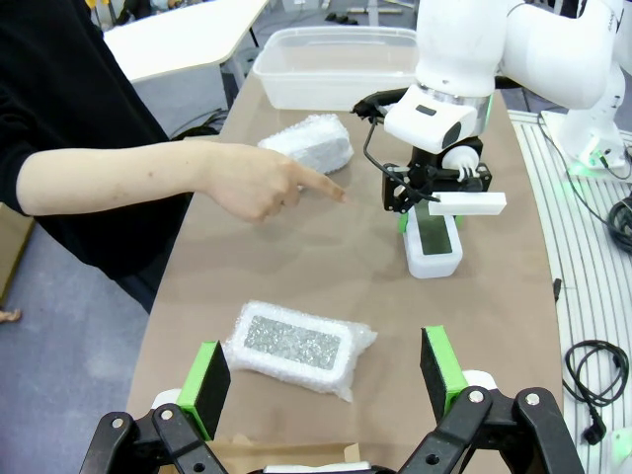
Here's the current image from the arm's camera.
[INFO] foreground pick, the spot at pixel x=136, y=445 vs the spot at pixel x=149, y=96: The spot at pixel x=136, y=445.
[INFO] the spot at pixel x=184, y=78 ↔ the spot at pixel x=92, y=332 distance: 201 cm.
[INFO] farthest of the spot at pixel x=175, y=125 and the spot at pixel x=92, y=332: The spot at pixel x=175, y=125.
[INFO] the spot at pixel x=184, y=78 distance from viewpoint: 251 cm.
